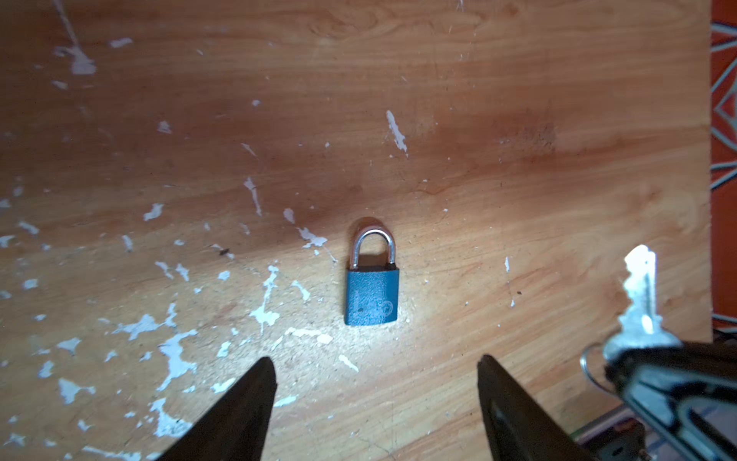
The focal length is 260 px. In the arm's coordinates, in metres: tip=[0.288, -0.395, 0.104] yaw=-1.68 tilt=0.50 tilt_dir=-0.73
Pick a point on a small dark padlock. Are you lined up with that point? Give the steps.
Small dark padlock: at (372, 293)
Going straight down, the gripper lands at: (332, 291)
Gap right in the picture ~ 0.024 m
Gap up in the picture ~ 0.001 m
Picture right, in the arm's axes = (cos(yaw), sin(yaw)) = (cos(-1.68), sin(-1.68)) = (-0.109, -0.994)
Picture up, in the arm's axes = (-sin(yaw), cos(yaw)) = (0.994, -0.109)
Move = gap right * picture right + gap up * picture up = 0.024 * (-0.109, -0.994) + 0.001 * (0.994, -0.109) = (-0.002, -0.024) m
Goal = tip + move = (0.288, -0.395) + (-0.002, -0.024) = (0.286, -0.419) m
Distance to move = sqrt((-0.002)**2 + (-0.024)**2) = 0.024 m
Lined up (within 0.02 m)? 0.024 >= 0.02, so no
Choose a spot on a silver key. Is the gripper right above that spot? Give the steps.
Silver key: at (643, 327)
Going straight down, the gripper lands at: (332, 291)
Gap right in the picture ~ 0.335 m
Gap up in the picture ~ -0.069 m
Picture right, in the arm's axes = (cos(yaw), sin(yaw)) = (cos(-1.68), sin(-1.68)) = (-0.109, -0.994)
Picture up, in the arm's axes = (-sin(yaw), cos(yaw)) = (0.994, -0.109)
Move = gap right * picture right + gap up * picture up = 0.335 * (-0.109, -0.994) + (-0.069) * (0.994, -0.109) = (-0.105, -0.325) m
Goal = tip + move = (0.288, -0.395) + (-0.105, -0.325) = (0.183, -0.720) m
Distance to move = sqrt((-0.105)**2 + (-0.325)**2) = 0.342 m
Lined up (within 0.02 m)? 0.342 >= 0.02, so no
